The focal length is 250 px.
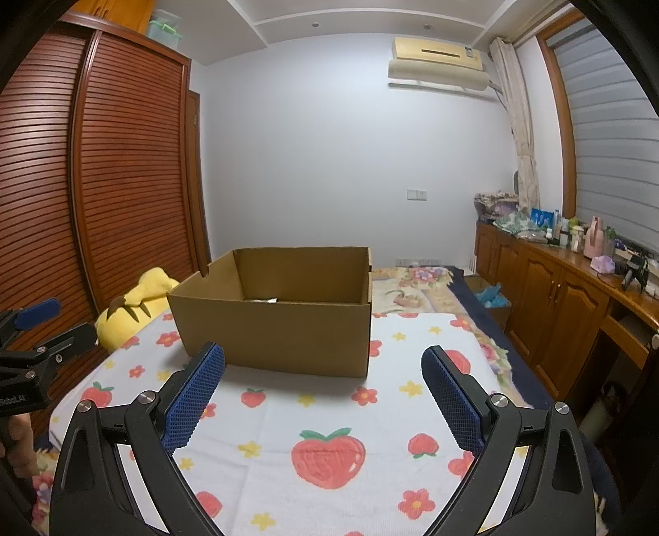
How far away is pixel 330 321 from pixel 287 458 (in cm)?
16.9

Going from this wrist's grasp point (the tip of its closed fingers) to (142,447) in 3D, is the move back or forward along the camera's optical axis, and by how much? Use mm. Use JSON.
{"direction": "back", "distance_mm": 88}

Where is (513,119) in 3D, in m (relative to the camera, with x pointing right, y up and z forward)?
(1.505, 1.207, 1.294)

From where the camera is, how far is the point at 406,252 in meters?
2.16

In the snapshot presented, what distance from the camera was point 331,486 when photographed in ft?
0.60

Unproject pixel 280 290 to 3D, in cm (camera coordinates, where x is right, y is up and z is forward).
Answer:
(-9.3, -4.0, 55.8)

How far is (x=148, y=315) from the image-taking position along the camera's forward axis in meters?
0.66

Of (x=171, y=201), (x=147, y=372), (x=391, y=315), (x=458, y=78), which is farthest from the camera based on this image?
(x=458, y=78)

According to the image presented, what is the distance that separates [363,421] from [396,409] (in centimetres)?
4.5

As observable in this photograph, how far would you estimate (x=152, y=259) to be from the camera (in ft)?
3.23

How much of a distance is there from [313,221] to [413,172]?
96.0 centimetres

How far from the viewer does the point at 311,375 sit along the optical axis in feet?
1.13

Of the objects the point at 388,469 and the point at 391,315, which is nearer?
the point at 388,469

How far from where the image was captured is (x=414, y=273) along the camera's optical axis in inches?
55.25

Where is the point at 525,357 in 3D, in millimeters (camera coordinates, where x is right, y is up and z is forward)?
(1266, -526, 1138)

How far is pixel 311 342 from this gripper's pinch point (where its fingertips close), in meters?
0.20

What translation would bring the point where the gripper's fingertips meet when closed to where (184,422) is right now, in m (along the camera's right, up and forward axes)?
(-0.049, -0.015, -0.063)

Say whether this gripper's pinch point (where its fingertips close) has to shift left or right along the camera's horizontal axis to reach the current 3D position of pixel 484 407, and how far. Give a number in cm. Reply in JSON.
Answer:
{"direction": "right", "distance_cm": 5.0}

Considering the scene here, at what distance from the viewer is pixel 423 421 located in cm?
24.7

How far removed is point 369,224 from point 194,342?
6.340 feet

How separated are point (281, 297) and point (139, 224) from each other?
2.718 feet

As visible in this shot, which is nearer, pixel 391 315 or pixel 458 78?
pixel 391 315

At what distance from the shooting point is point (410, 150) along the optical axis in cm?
184.4

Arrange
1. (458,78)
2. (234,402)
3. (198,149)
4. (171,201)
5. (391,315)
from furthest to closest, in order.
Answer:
(198,149)
(458,78)
(171,201)
(391,315)
(234,402)

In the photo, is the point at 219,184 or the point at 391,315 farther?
the point at 219,184

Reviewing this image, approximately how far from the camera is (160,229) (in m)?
1.03

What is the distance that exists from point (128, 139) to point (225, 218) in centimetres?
154.7
